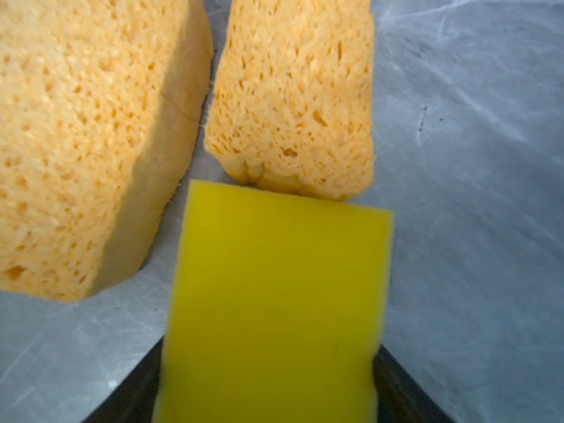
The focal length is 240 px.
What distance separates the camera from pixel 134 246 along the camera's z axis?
8.5 centimetres

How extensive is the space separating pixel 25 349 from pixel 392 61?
202 mm

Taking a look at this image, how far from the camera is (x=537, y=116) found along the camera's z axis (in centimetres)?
12.1

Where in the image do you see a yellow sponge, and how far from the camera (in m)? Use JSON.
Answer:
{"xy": [278, 286], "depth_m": 0.077}

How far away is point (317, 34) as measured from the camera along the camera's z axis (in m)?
0.083

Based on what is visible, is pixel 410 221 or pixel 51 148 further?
pixel 410 221

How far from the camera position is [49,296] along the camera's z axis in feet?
0.223

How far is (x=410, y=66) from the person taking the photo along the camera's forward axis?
118mm

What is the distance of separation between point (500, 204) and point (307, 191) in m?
0.099

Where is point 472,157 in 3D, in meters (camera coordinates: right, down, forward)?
(0.090, -0.024, 0.116)

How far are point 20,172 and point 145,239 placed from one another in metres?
0.041

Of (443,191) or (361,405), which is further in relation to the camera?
(443,191)

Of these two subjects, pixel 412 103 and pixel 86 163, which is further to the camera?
pixel 412 103

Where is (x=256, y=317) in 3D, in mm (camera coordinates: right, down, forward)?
(-8, 31, 75)

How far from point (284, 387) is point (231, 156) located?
7.0 centimetres

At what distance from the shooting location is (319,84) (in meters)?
0.081

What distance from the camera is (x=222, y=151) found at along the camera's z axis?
76 mm

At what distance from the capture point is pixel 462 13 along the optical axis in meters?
0.123
